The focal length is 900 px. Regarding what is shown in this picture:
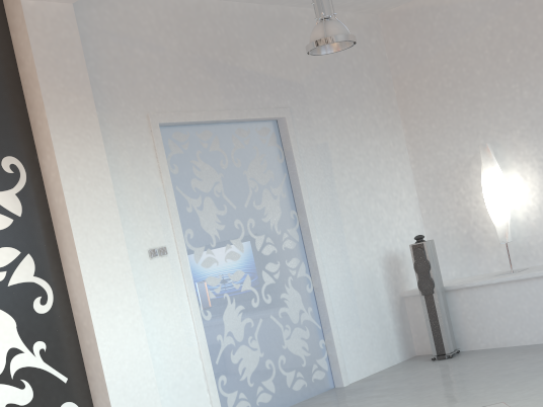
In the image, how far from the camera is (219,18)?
25.4 feet

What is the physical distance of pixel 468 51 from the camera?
8729 millimetres

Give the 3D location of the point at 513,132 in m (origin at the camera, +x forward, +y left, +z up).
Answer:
(8.48, -2.31, 0.69)

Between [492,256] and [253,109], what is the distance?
113 inches

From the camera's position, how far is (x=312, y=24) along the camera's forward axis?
8.62 m

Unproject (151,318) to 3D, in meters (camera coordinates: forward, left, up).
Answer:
(6.65, 0.88, -0.85)

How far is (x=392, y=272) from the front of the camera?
8784mm

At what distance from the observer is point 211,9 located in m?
7.70

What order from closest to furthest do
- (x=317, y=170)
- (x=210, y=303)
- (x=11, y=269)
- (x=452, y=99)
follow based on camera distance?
(x=11, y=269)
(x=210, y=303)
(x=317, y=170)
(x=452, y=99)

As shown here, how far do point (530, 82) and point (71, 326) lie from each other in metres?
4.76

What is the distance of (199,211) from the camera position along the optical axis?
7.29 meters

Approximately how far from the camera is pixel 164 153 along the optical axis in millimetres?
7017

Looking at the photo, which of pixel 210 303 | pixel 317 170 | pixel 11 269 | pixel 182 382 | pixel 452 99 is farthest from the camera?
pixel 452 99

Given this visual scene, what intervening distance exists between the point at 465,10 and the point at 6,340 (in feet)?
17.5

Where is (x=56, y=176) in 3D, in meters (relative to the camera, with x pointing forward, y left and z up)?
(6.14, 1.42, 0.17)

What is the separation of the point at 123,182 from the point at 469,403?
2.96 m

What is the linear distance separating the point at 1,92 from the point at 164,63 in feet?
4.79

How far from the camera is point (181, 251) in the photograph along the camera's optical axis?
22.8 feet

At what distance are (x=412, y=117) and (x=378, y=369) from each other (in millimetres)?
2646

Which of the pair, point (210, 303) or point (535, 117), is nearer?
point (210, 303)

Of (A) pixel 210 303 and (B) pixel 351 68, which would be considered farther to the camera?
(B) pixel 351 68

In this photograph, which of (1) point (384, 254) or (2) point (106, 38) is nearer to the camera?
(2) point (106, 38)

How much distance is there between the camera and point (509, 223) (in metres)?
8.26
